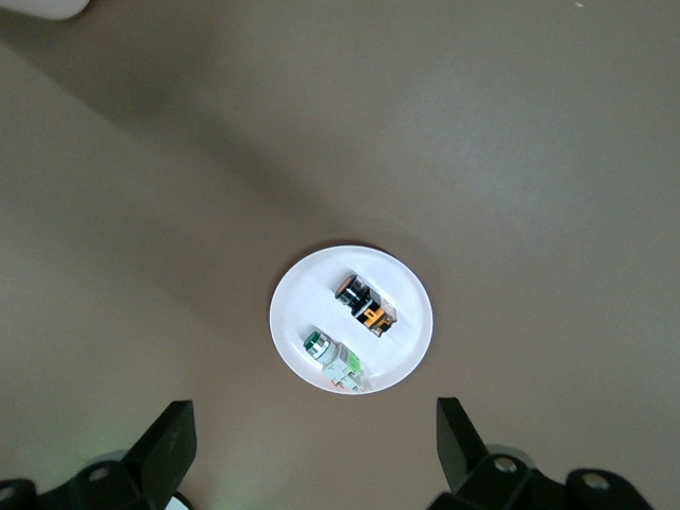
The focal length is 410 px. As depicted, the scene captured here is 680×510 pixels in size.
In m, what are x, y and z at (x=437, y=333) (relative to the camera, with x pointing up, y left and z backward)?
(-0.089, -0.110, -0.479)

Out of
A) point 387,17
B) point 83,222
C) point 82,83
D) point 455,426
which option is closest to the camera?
point 455,426

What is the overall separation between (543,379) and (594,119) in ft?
0.964

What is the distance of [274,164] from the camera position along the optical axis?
0.437 metres

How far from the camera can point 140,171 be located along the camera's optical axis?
449mm

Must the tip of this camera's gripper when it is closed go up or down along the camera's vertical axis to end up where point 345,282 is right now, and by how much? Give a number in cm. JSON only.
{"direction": "up", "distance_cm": 3.2}

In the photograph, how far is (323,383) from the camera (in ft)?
1.606

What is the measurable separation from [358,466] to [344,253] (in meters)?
0.297

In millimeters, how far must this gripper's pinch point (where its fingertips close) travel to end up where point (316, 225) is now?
304

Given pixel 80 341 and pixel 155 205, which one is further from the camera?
pixel 80 341

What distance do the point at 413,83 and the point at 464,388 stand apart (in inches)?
13.86

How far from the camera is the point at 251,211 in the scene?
45.3cm

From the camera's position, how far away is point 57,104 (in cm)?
43.5

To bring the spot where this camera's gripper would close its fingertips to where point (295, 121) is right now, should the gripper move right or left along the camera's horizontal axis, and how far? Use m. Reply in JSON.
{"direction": "left", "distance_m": 0.037}

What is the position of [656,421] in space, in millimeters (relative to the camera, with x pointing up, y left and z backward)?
(-198, -377, -490)

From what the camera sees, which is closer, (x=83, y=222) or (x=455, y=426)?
(x=455, y=426)

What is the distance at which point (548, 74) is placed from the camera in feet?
1.286

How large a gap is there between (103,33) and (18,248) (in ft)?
0.887

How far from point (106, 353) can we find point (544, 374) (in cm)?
54.1

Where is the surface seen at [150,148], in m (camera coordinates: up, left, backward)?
(0.117, 0.207, -0.441)

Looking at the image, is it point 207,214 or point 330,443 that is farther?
point 330,443

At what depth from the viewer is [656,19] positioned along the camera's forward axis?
0.372 m

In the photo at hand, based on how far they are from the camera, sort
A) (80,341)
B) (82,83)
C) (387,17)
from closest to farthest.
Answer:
(387,17) → (82,83) → (80,341)

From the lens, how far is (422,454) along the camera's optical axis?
0.529 meters

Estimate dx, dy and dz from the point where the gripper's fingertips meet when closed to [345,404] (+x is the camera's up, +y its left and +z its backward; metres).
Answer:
(-0.125, -0.015, -0.351)

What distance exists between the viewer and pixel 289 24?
39.6cm

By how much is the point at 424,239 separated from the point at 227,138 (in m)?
0.236
